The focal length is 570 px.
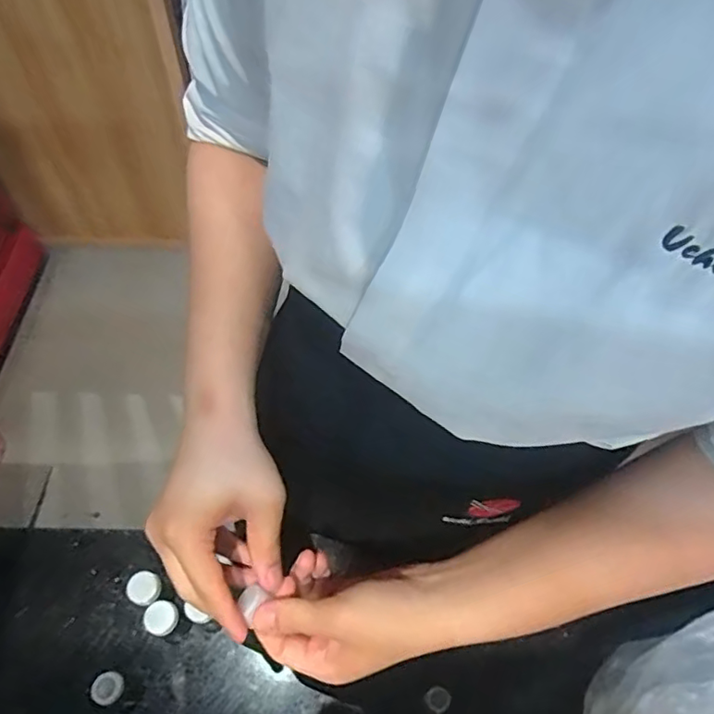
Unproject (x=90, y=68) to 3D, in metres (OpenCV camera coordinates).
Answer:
(-0.658, -0.710, 1.402)

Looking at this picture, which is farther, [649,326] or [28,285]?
[28,285]

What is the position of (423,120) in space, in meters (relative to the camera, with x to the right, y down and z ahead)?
(0.028, -0.101, 0.243)

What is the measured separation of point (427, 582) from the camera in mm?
381

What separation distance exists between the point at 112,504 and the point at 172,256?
2.680ft

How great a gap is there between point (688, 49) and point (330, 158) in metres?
0.157

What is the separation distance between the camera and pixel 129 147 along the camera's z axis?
159.9cm

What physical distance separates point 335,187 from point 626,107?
0.139 metres

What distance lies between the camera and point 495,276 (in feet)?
0.837

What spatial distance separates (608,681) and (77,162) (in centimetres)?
176.1

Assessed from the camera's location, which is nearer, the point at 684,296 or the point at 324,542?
the point at 684,296

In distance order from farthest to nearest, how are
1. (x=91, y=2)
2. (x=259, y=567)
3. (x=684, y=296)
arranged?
(x=91, y=2), (x=259, y=567), (x=684, y=296)

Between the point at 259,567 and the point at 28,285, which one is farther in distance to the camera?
the point at 28,285

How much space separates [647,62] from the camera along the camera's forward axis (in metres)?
0.183

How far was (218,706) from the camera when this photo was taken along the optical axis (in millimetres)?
496

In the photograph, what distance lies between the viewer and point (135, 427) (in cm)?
159.7

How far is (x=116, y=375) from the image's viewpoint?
1.667 meters

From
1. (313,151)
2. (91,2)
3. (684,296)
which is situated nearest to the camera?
(684,296)

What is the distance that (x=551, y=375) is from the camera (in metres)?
0.272

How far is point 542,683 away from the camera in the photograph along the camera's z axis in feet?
1.873

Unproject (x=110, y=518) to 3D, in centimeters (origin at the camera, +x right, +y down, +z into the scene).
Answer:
(-62.6, 41.0, 144.4)

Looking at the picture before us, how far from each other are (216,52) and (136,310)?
1535mm

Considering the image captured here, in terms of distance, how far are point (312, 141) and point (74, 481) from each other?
4.797 feet
